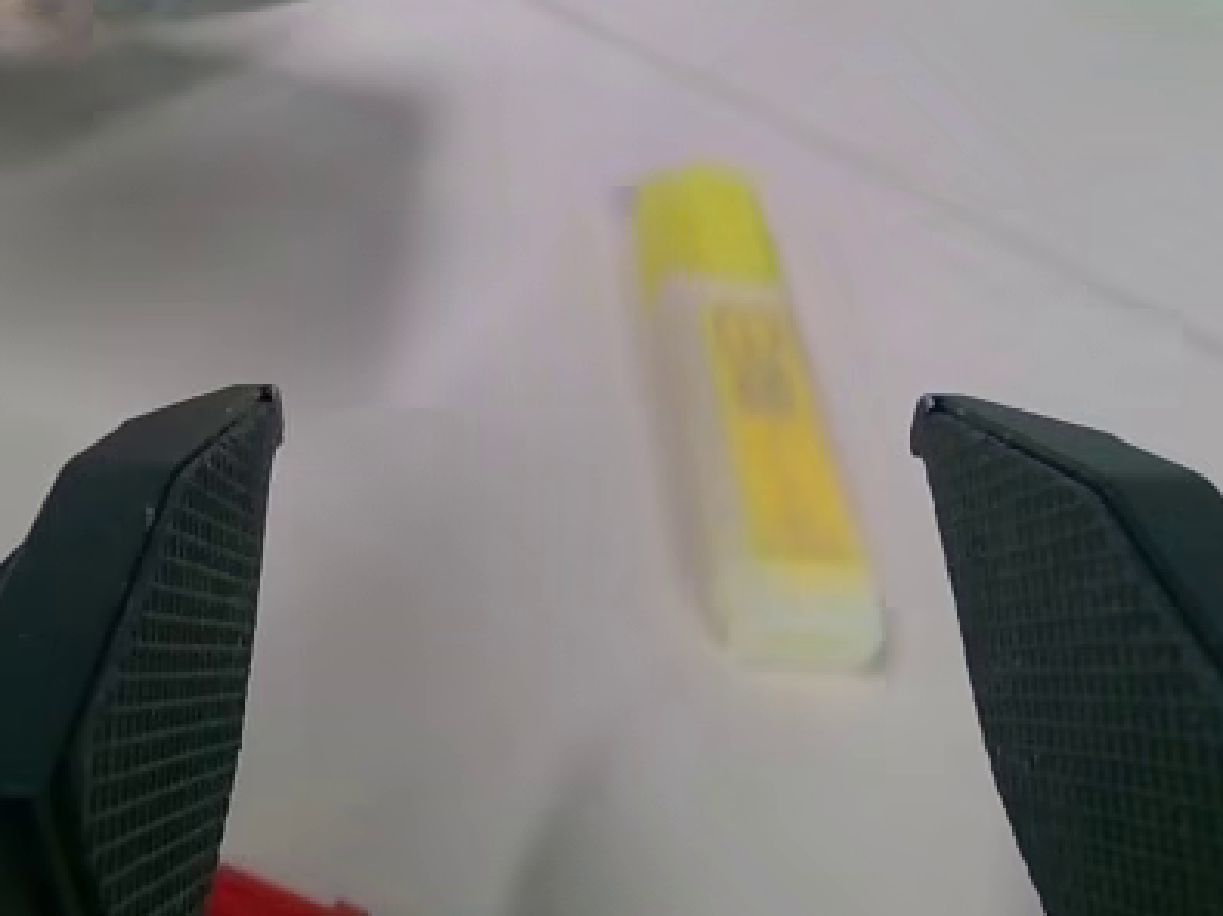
How far is the highlighter located at x=757, y=450 from me, looking through this camera (inches)? Digits only.
Answer:
7.6
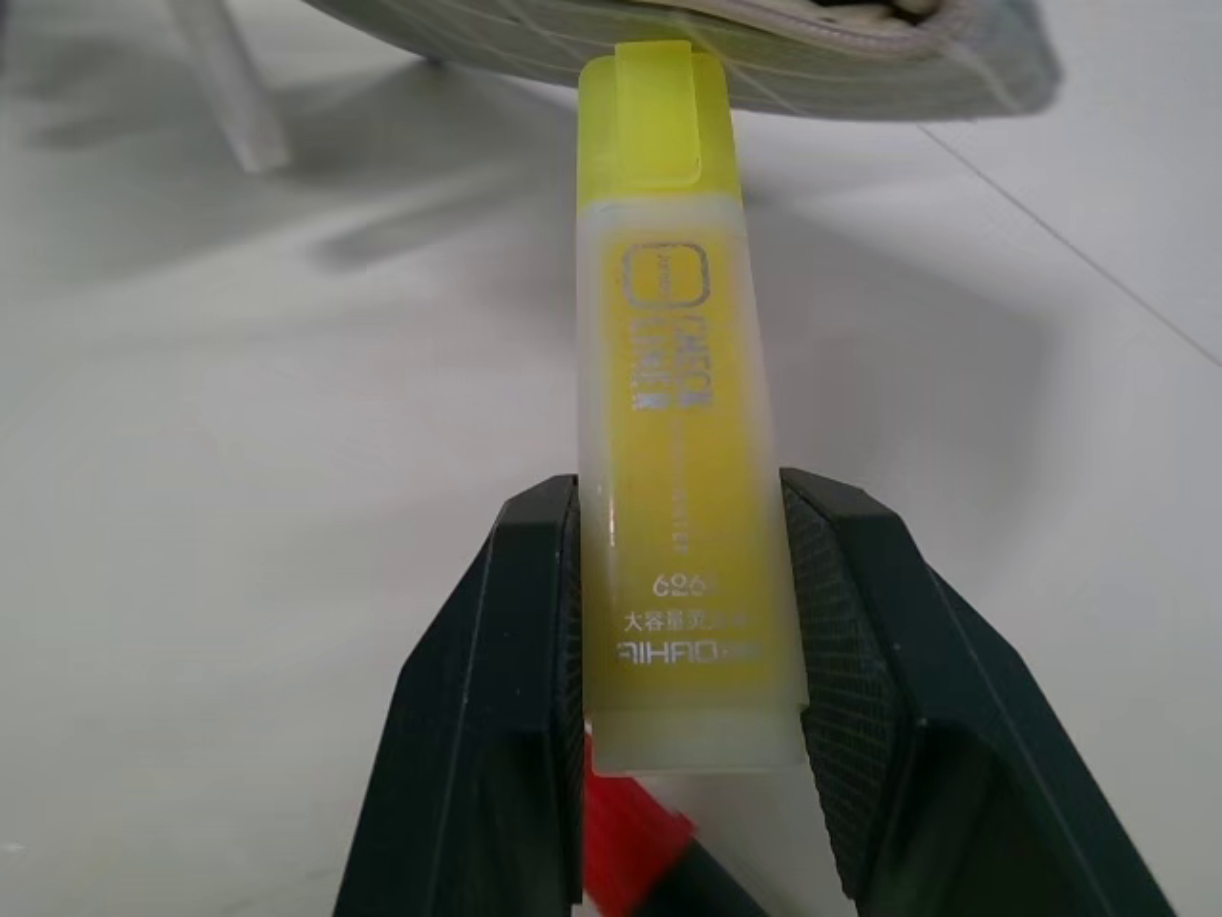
How far is the yellow highlighter located at x=673, y=383 from me, looking through this camera (inches)? Digits only.
Answer:
3.6
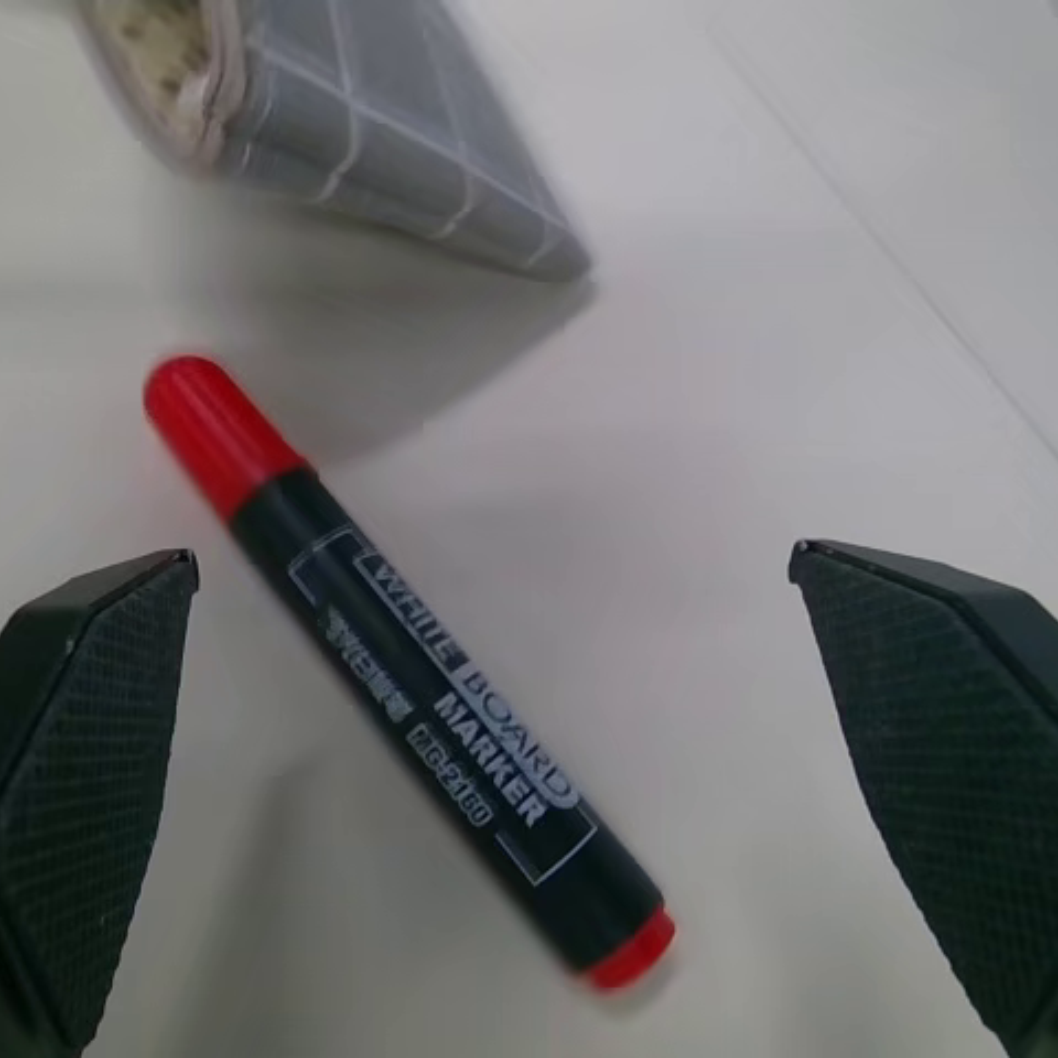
How far is the red marker located at x=400, y=737 from me, looking through this camera (inches)? Digits only.
Answer:
5.2
